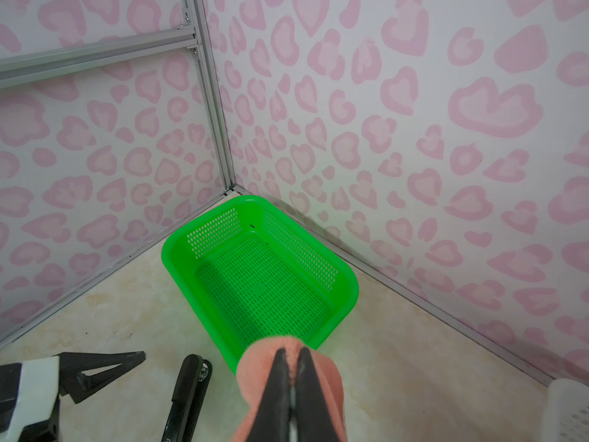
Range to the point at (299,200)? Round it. Looking through the camera, the point at (299,200) is about 67 centimetres away.
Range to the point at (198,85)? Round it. Looking through the camera, the point at (198,85) is about 64 centimetres away.
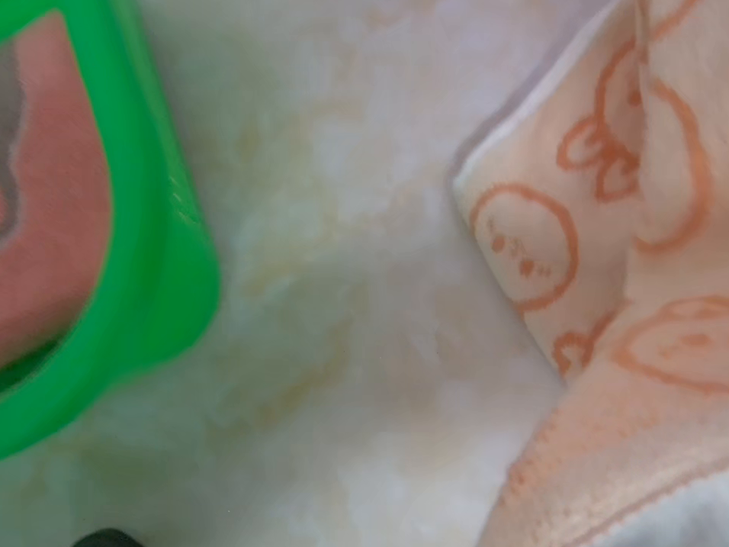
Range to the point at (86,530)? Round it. Looking through the camera, the point at (86,530) is about 25 centimetres away.
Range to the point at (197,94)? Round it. Looking through the camera, the point at (197,94) is about 28 centimetres away.
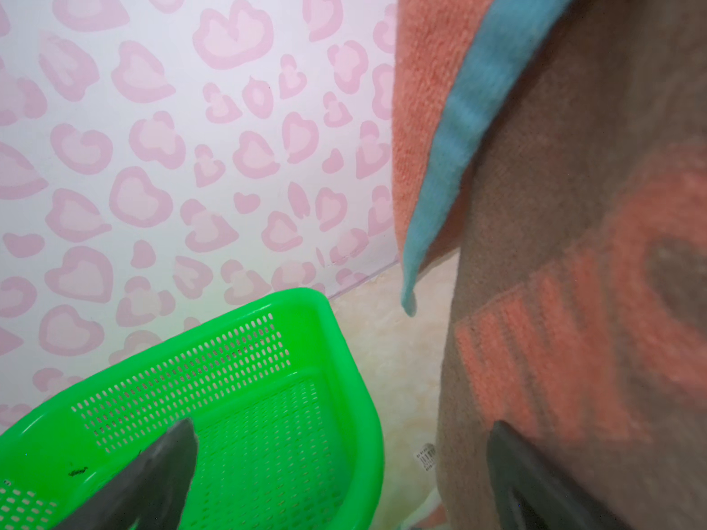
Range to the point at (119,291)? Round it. Looking through the camera, the point at (119,291) is about 40 centimetres away.
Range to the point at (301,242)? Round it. Looking through the camera, the point at (301,242) is about 49 centimetres away.
